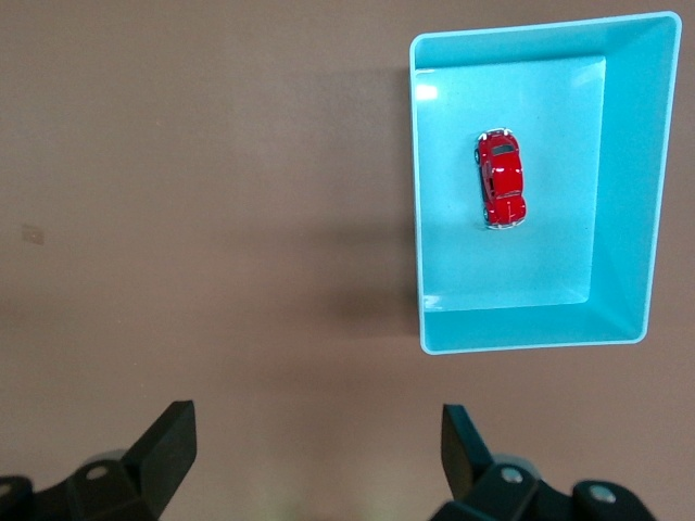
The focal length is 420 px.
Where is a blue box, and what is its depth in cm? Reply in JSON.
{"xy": [582, 89], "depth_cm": 47.9}
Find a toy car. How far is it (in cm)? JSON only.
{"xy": [497, 160], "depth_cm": 46.9}
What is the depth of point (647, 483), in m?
0.603
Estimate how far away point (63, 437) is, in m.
0.620
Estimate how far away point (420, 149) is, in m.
0.502
